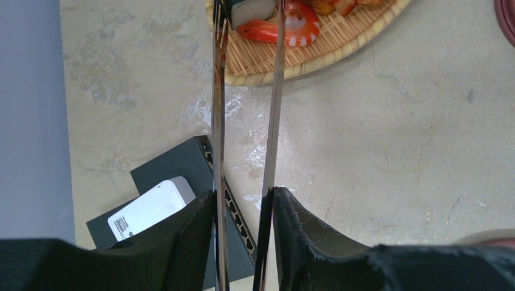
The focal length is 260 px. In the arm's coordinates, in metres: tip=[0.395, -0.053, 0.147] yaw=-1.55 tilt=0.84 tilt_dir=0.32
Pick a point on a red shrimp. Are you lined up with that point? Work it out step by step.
Red shrimp: pixel (260, 30)
Going straight down, the gripper lands at: (292, 165)
Error right in the image: about -0.025 m
Error up in the image: about 0.129 m
Image right, in the arm's axes = (cos(yaw), sin(yaw)) = (cos(-1.55), sin(-1.55)) = (0.021, -1.000)
Image up, in the arm's axes = (-sin(yaw), cos(yaw)) = (1.000, 0.021)
Move = error right * image right + error up * image up = -0.025 * (0.021, -1.000) + 0.129 * (1.000, 0.021) = (0.128, 0.028) m
Target = tip + move = (0.395, -0.053) + (0.128, 0.028) = (0.523, -0.025) m
Length of the move = sqrt(0.128^2 + 0.028^2) = 0.131 m
Lined up (within 0.02 m)? 0.131 >= 0.02, so no
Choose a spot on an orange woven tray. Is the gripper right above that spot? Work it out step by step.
Orange woven tray: pixel (347, 33)
Going straight down, the gripper lands at: (292, 165)
Error right in the image: about 0.053 m
Error up in the image: about 0.123 m
Image right, in the arm's axes = (cos(yaw), sin(yaw)) = (cos(-1.55), sin(-1.55)) = (0.021, -1.000)
Image up, in the arm's axes = (-sin(yaw), cos(yaw)) = (1.000, 0.021)
Move = error right * image right + error up * image up = 0.053 * (0.021, -1.000) + 0.123 * (1.000, 0.021) = (0.124, -0.050) m
Target = tip + move = (0.395, -0.053) + (0.124, -0.050) = (0.519, -0.103) m
Length of the move = sqrt(0.124^2 + (-0.050)^2) = 0.134 m
Lined up (within 0.02 m)? 0.134 >= 0.02, so no
